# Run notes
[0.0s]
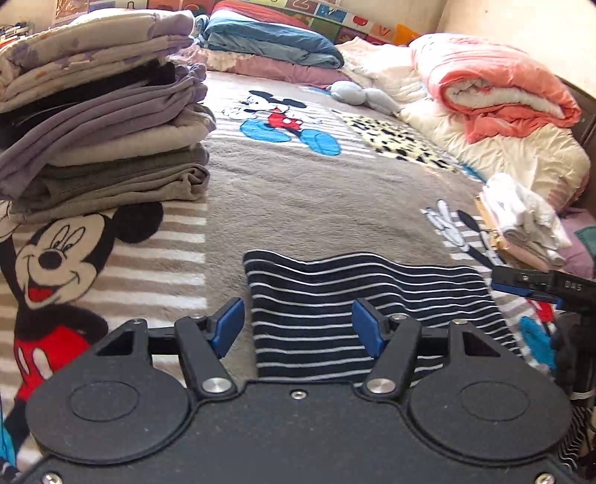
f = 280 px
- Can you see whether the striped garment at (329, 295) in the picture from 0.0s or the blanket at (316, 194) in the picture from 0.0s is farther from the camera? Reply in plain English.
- The blanket is the farther one.
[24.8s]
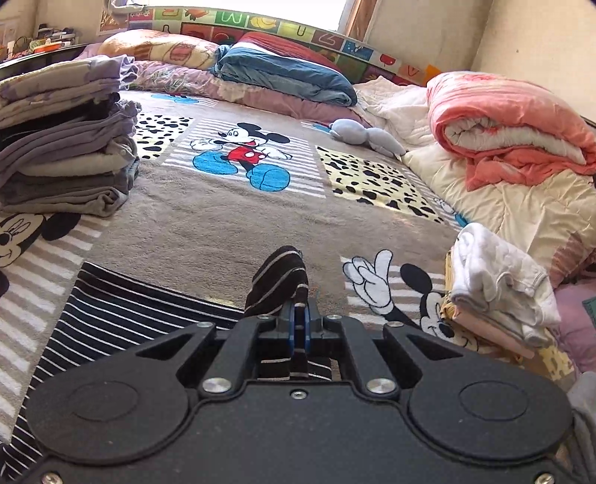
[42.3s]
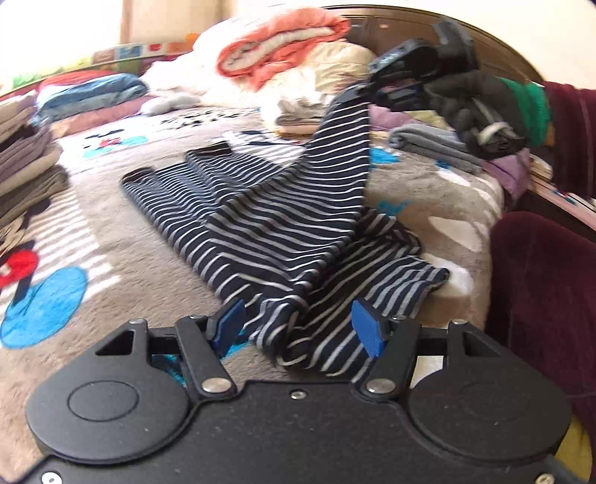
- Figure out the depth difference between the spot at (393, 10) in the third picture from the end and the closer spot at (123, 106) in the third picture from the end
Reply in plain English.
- Roughly 0.958 m farther from the camera.
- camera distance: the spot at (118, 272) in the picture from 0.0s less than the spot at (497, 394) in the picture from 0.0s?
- no
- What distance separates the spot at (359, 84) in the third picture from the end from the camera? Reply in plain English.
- That's 0.997 m.
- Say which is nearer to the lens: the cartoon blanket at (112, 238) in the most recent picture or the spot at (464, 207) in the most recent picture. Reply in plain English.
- The cartoon blanket at (112, 238) in the most recent picture is in front.
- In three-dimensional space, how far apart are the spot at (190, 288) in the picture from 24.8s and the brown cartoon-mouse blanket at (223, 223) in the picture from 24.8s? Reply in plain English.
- 0.118 m
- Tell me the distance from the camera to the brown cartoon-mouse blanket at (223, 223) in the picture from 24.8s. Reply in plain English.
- Approximately 0.353 m.
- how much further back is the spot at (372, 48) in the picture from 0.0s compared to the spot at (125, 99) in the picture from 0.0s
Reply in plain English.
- That's about 0.950 m.
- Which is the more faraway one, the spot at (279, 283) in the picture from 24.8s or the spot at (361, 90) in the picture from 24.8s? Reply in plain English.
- The spot at (361, 90) in the picture from 24.8s is deeper.
